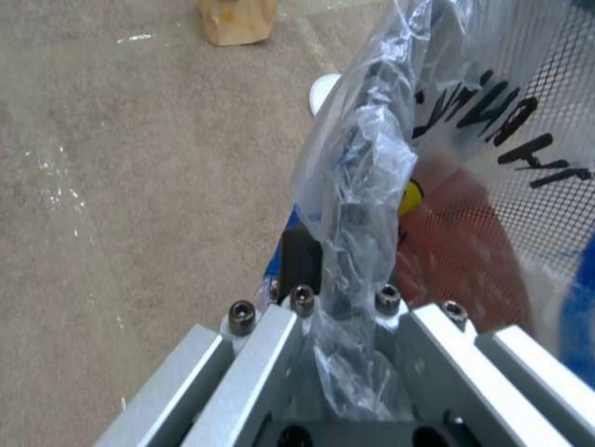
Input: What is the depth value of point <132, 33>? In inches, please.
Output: 21 inches
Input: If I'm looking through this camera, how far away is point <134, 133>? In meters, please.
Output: 0.48 meters
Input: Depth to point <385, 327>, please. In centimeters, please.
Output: 9 centimeters
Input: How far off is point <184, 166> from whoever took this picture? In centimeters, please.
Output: 49 centimeters
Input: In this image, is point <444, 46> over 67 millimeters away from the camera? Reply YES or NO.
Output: YES
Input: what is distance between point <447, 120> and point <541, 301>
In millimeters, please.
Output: 115 millimeters
